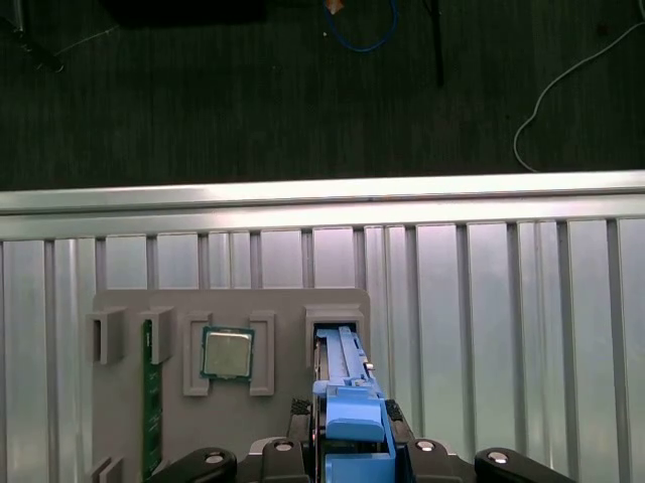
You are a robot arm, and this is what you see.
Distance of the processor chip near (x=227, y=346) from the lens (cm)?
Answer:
Around 28.2 cm.
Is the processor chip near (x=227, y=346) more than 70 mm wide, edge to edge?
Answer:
No.
